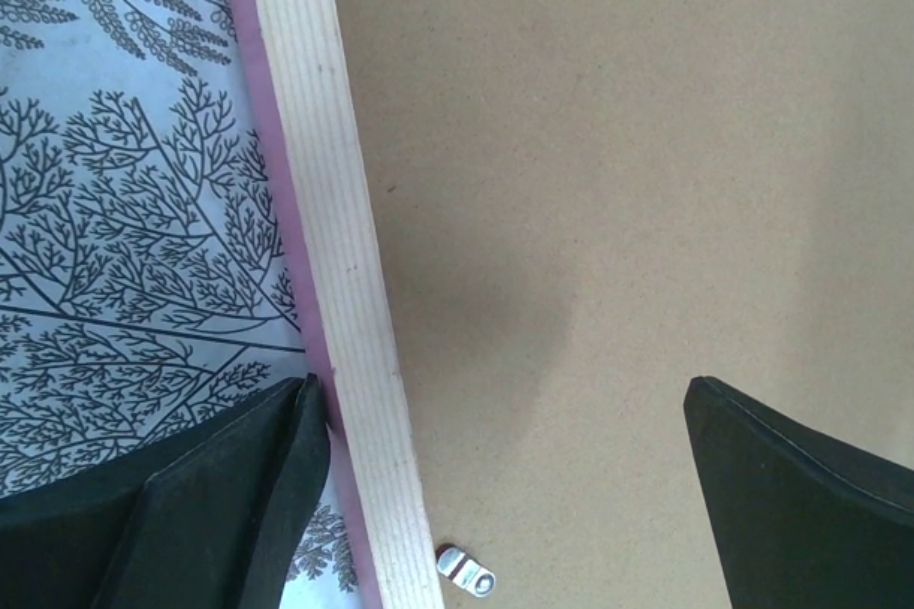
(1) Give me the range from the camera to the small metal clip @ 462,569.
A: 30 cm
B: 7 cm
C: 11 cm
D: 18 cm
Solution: D
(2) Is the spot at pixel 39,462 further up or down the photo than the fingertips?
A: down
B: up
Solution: A
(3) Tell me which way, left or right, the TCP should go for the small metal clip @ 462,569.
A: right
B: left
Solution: B
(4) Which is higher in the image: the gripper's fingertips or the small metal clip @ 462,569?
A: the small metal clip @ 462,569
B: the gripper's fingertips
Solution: B
